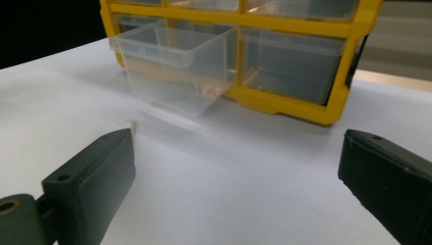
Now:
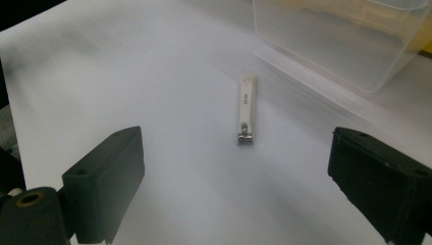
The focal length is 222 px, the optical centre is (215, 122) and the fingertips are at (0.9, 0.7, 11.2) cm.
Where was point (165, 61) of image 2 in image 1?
[64, 118]
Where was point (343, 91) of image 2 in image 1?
[190, 121]
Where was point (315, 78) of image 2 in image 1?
[175, 117]
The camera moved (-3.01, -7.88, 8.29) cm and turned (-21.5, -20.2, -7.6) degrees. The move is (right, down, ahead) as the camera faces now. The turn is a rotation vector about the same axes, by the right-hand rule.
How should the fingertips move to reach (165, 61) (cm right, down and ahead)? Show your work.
Match in image 1: (64, 118)
Lens distortion: small
Without the rotation = (64, 118) rotated by (21.5, 20.2, 7.6) degrees = (159, 23)
Shift in y = 23 - 61 = -38 px
Pixels from centre = 23 - 122 = -99 px
Depth = (focal length * move down - pixels from centre * move ahead) / shift = (222 * (-7.88) - (-99) * 8.29) / (-38) = (-1749.36 - (-820.71)) / (-38) = -928.65 / (-38) = 24.4 cm
Right of the camera = (x - centre x) * depth / focal length = (165 - 215) * 24.4 / 222 = -5.5 cm
Down from the camera = (y - centre y) * depth / focal length = (61 - 122) * 24.4 / 222 = -6.7 cm
From the fingertips = (right, down, depth) - fingertips = (-5.5, -6.7, 24.4) - (0.9, 0.7, 11.2) = (-6.4, -7.4, 13.2) cm
Is that point where the fingertips would close? no
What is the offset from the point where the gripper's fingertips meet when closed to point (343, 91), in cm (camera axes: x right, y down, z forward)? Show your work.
Match in image 1: (190, 121)
Lens distortion: small
Without the rotation = (190, 121) rotated by (21.5, 20.2, 7.6) degrees = (278, 33)
Shift in x = 278 - 343 = -65 px
Pixels from centre = 278 - 215 = 63 px
Depth = (focal length * move right - pixels from centre * move ahead) / shift = (222 * (-3.01) - 63 * 8.29) / (-65) = (-668.22 - 522.27) / (-65) = -1190.49 / (-65) = 18.3 cm
Right of the camera = (x - centre x) * depth / focal length = (343 - 215) * 18.3 / 222 = 10.6 cm
Down from the camera = (y - centre y) * depth / focal length = (91 - 122) * 18.3 / 222 = -2.6 cm
From the fingertips = (right, down, depth) - fingertips = (10.6, -2.6, 18.3) - (0.9, 0.7, 11.2) = (9.7, -3.3, 7.1) cm
Is that point where the fingertips would close? no
